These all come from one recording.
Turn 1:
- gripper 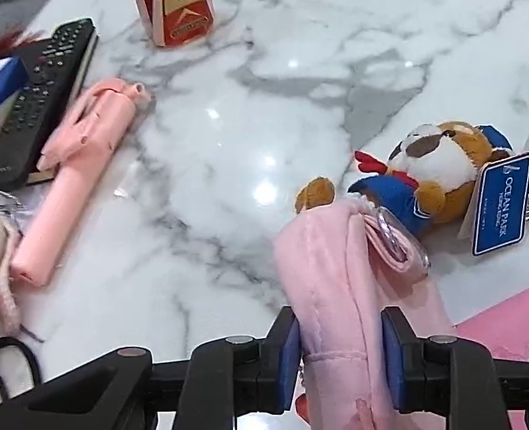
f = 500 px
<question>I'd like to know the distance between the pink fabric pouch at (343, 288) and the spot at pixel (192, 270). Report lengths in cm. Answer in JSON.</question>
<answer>{"value_cm": 16}</answer>
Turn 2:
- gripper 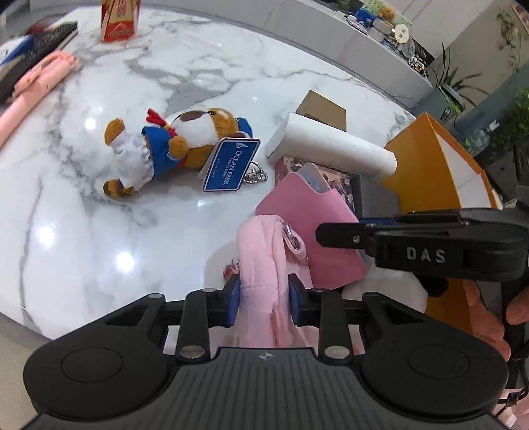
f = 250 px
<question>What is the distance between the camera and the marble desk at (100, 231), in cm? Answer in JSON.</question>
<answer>{"value_cm": 16}</answer>
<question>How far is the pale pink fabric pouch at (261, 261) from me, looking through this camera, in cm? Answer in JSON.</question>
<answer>{"value_cm": 13}</answer>
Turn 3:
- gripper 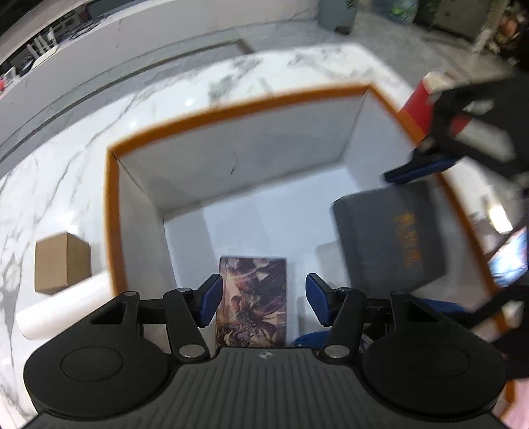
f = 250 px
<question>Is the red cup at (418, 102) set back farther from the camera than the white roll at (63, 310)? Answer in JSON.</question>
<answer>{"value": true}</answer>
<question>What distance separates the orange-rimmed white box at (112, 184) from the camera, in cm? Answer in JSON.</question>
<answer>{"value_cm": 13}</answer>
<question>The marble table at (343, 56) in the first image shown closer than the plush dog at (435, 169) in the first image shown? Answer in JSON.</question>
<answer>{"value": false}</answer>
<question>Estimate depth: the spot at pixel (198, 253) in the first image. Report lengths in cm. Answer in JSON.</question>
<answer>{"value_cm": 29}</answer>
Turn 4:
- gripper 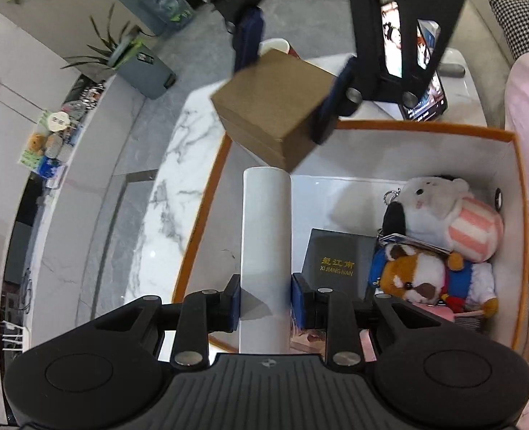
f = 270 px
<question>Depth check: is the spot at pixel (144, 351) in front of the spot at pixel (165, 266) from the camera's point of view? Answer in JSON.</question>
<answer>{"value": true}</answer>
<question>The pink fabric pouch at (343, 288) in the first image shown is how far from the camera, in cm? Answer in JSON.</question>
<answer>{"value_cm": 13}</answer>
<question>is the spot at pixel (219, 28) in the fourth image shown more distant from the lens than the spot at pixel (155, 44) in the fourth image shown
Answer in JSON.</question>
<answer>{"value": false}</answer>
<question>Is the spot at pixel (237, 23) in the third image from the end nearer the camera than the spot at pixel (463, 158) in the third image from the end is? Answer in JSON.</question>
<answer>{"value": false}</answer>
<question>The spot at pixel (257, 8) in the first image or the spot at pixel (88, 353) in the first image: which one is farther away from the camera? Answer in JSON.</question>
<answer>{"value": "spot at pixel (257, 8) in the first image"}</answer>
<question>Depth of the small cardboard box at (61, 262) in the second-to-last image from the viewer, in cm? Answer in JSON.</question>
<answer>{"value_cm": 16}</answer>
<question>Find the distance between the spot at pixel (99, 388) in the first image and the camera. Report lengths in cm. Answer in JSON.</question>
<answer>{"value_cm": 9}</answer>
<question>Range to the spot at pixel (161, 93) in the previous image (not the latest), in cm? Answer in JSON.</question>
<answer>{"value_cm": 30}</answer>
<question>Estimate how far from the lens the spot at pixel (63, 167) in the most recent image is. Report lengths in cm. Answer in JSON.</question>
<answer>{"value_cm": 114}</answer>
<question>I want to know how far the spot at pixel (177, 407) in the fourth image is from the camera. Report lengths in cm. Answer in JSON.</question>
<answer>{"value_cm": 4}</answer>
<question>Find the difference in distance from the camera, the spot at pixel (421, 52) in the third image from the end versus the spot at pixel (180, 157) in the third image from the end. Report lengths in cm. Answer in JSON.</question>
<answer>{"value_cm": 103}</answer>
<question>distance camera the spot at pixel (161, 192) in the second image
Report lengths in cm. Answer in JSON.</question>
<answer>{"value_cm": 20}</answer>
